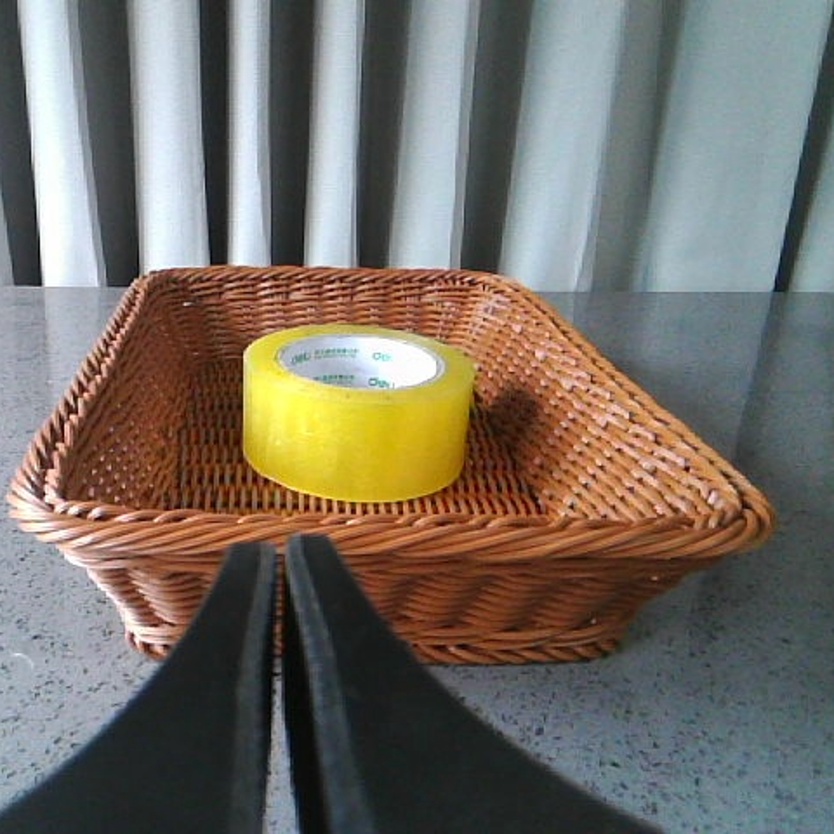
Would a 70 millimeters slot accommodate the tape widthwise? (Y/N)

N

